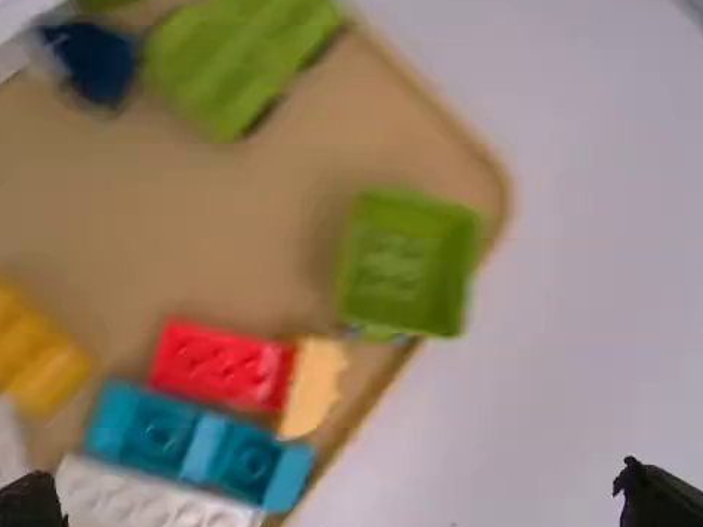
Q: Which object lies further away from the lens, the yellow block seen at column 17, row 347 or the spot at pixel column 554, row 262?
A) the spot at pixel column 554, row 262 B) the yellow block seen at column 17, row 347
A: A
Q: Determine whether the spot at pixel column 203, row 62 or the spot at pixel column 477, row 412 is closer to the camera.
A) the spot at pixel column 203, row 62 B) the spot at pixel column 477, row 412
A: A
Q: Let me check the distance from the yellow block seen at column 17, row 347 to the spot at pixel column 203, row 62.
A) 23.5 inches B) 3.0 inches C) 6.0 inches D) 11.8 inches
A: C
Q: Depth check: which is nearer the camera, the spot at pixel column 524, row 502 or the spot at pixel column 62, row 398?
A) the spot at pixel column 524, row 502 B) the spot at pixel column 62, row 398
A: B
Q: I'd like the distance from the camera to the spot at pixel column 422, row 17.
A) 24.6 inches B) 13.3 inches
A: B
